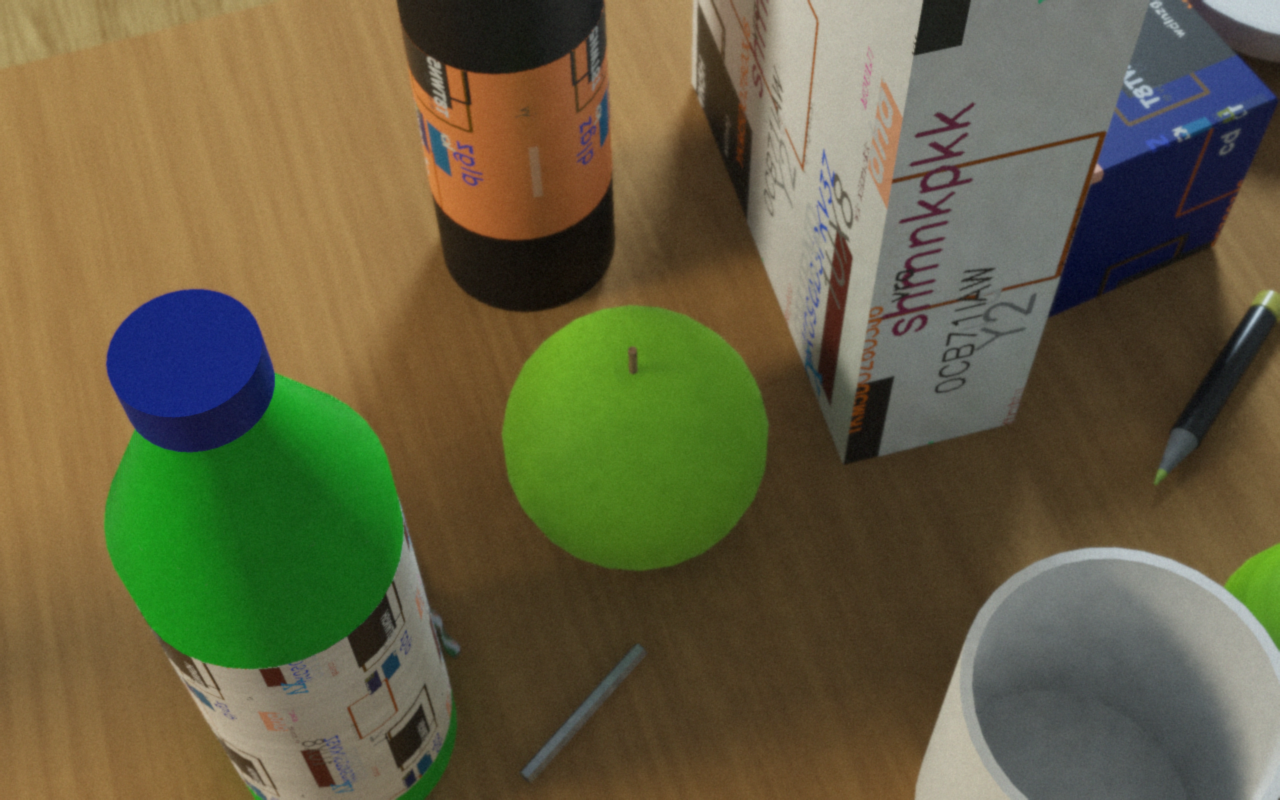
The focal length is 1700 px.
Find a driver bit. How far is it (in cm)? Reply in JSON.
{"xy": [582, 713], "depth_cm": 49.1}
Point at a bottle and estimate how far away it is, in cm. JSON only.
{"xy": [273, 561], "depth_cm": 35.5}
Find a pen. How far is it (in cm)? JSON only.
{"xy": [1221, 380], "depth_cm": 54.2}
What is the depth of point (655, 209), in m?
0.596
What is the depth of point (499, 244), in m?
0.542
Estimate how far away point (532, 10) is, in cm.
45.8
